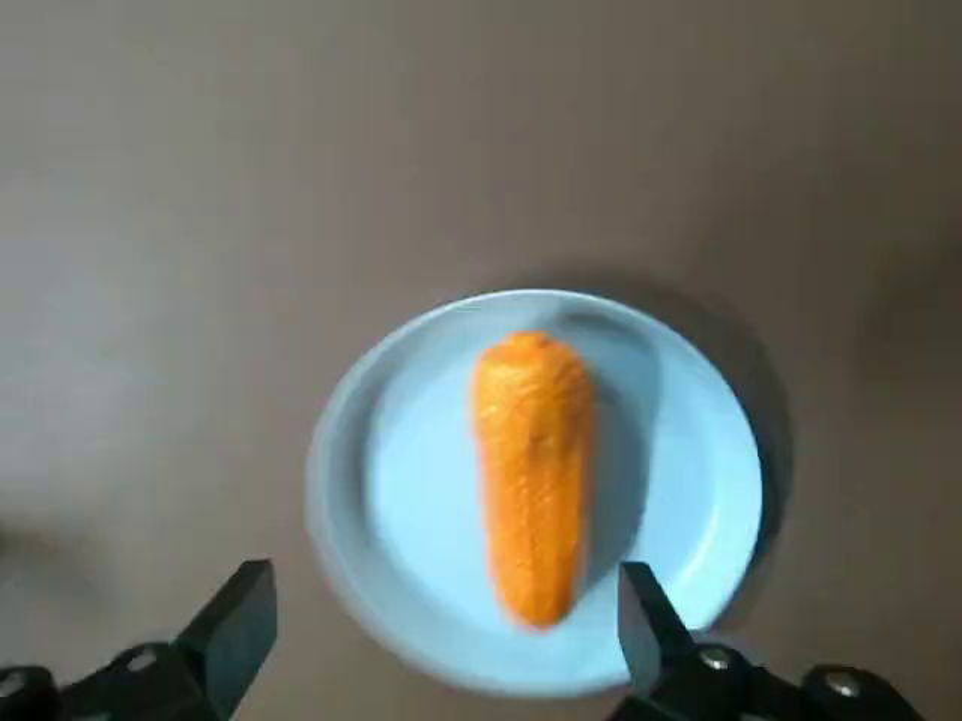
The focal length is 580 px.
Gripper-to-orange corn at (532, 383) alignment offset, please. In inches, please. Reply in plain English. Aligning the claw with the orange corn in the tool frame takes 1.0 in to the right and 1.6 in up.
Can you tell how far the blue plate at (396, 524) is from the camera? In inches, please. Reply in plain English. The scene depth at the blue plate is 11.0 in.
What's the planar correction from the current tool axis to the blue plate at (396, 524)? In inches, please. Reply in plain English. The alignment correction needed for the blue plate at (396, 524) in the gripper frame is 1.3 in to the left and 1.5 in down.
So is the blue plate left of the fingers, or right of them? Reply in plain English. Measured against the claw, the blue plate lies left.
